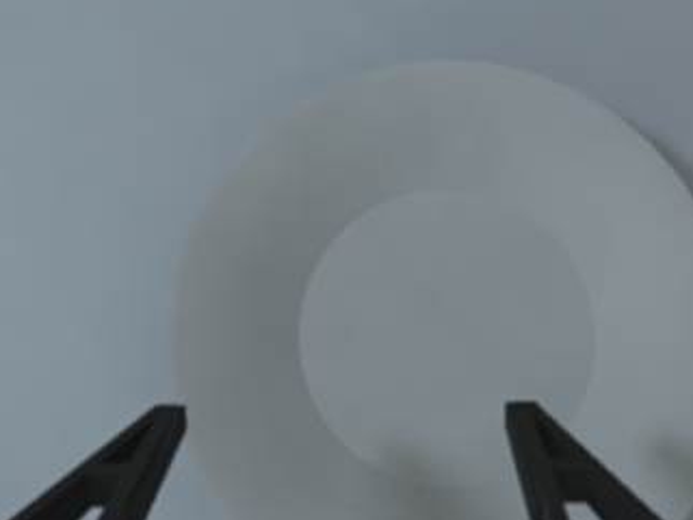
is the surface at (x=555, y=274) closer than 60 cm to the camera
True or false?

true

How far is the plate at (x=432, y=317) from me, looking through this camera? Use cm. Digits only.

22.3

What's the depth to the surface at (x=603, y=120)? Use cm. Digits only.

21.3

